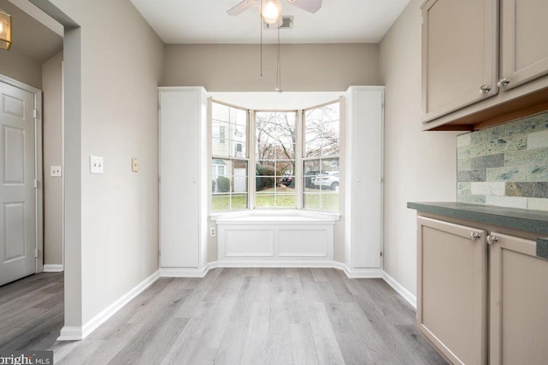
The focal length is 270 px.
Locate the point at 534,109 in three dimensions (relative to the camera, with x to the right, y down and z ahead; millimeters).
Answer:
(1347, -379, 1405)

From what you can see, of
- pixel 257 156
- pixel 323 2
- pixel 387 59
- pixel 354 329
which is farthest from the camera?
pixel 257 156

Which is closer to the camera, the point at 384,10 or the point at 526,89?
the point at 526,89

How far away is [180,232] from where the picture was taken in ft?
10.8

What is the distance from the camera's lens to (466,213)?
128 centimetres

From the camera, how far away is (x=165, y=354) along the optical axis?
1.77 metres

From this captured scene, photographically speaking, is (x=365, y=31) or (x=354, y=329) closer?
(x=354, y=329)

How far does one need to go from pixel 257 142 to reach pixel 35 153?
2815 millimetres

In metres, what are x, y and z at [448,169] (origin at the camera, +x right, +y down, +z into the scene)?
(1.35, -0.10, 2.10)

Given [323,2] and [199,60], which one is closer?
[323,2]

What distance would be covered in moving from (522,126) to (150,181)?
3226mm

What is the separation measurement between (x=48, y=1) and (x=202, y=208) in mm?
2289

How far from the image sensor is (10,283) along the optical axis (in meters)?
3.02

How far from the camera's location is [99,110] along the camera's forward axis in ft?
7.22

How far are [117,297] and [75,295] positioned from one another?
509mm

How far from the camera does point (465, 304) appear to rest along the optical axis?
132cm

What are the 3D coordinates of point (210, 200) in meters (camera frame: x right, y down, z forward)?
(-0.85, 0.24, 3.65)

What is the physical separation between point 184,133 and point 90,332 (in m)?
2.15

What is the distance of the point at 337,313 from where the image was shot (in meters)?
2.34

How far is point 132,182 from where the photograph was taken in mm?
2724

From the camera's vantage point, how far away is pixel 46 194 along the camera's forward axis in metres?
3.39

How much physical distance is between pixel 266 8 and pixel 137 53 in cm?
157

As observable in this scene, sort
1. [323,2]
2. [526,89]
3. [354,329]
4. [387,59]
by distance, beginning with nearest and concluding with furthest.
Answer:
[526,89], [354,329], [323,2], [387,59]
